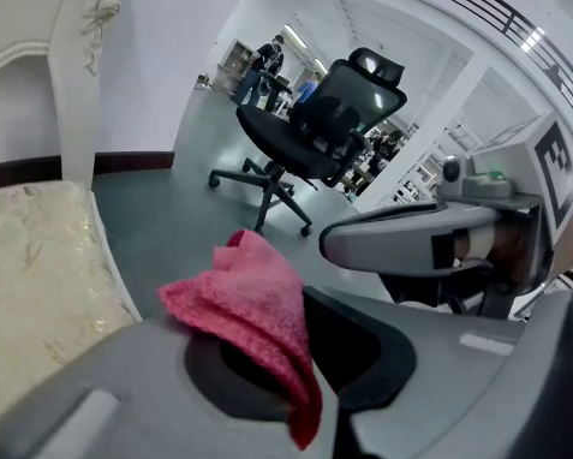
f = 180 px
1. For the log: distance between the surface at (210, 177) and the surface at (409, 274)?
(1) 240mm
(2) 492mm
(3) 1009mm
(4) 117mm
(3)
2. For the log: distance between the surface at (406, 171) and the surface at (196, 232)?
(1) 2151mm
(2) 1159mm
(1)
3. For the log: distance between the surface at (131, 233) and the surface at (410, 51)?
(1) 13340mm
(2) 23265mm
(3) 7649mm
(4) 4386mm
(4)
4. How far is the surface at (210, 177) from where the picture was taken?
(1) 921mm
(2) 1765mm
(1)
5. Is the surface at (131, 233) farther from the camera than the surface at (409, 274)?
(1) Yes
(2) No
(1)
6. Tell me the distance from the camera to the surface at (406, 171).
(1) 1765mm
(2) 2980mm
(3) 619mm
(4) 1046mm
(1)
